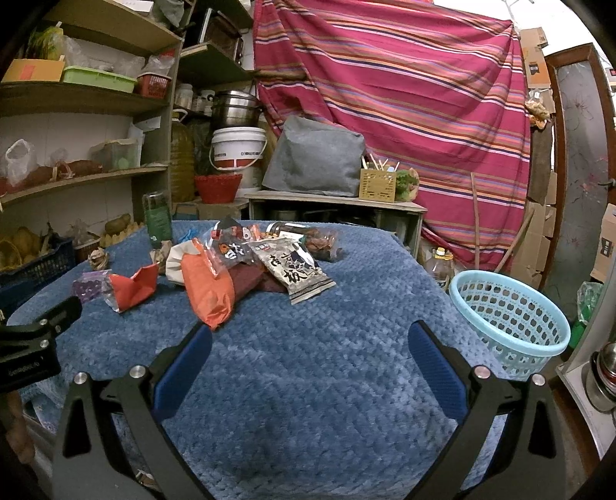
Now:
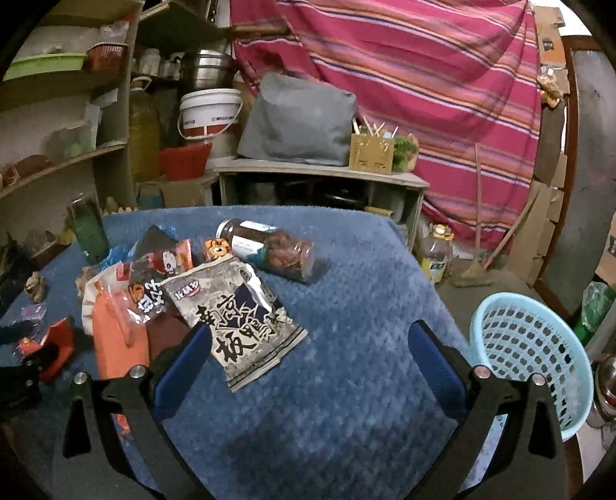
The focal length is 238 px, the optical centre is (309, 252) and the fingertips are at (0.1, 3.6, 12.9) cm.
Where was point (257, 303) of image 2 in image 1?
[304, 261]
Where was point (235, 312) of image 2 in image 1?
[292, 262]
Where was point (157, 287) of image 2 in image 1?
[238, 247]
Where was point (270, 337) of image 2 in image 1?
[315, 276]
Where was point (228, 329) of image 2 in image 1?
[289, 268]
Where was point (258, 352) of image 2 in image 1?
[308, 281]
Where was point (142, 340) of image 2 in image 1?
[227, 276]
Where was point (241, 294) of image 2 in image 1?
[294, 255]
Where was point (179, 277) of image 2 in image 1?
[254, 241]
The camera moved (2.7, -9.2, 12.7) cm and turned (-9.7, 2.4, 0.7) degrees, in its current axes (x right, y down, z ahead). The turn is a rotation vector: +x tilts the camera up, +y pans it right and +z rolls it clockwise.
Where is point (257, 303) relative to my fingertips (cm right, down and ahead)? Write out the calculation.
Same point in image 1: (304, 261)
Lens distortion: small
Without the rotation = (304, 261) rotated by (9.7, -2.4, -0.7) degrees = (294, 221)
Parallax in y = 221 - 303 = -82 px
Pixels from centre = 221 - 252 = -31 px
Depth = (focal length × move down - pixels from centre × move ahead) / parallax = (238 × (-9.2) - (-31) × 12.7) / (-82) = (-2189.6 - (-393.7)) / (-82) = -1795.9 / (-82) = 21.9 cm
Right of the camera = (x - centre x) × depth / focal length = (257 - 309) × 21.9 / 238 = -4.8 cm
Down from the camera = (y - centre y) × depth / focal length = (303 - 252) × 21.9 / 238 = 4.7 cm
From the fingertips = (right, down, depth) - fingertips = (-4.8, 4.7, 21.9) - (0.1, 3.6, 12.9) = (-4.9, 1.1, 9.0) cm
Is that point where the fingertips would close? no
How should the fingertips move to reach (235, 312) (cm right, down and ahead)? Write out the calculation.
Same point in image 1: (292, 262)
Lens distortion: small
Without the rotation = (292, 262) rotated by (9.7, -2.4, -0.7) degrees = (282, 222)
Parallax in y = 222 - 312 = -90 px
Pixels from centre = 222 - 252 = -30 px
Depth = (focal length × move down - pixels from centre × move ahead) / parallax = (238 × (-9.2) - (-30) × 12.7) / (-90) = (-2189.6 - (-381)) / (-90) = -1808.6 / (-90) = 20.1 cm
Right of the camera ≈ -6.6 cm
Down from the camera ≈ 5.4 cm
From the fingertips = (right, down, depth) - fingertips = (-6.6, 5.4, 20.1) - (0.1, 3.6, 12.9) = (-6.7, 1.8, 7.2) cm
Is that point where the fingertips would close? no
